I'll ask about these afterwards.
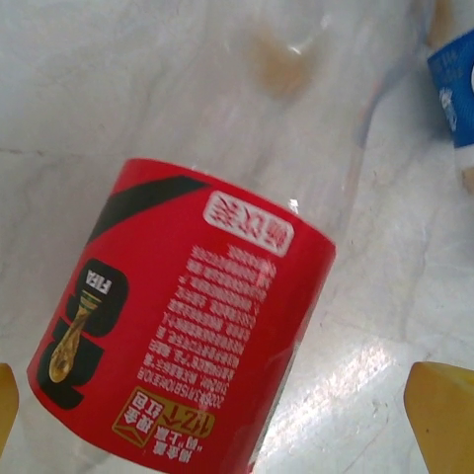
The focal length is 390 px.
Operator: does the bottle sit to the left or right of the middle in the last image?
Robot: left
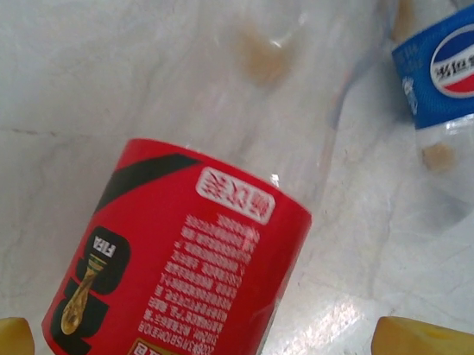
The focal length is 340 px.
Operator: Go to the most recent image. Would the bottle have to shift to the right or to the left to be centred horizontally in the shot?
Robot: right
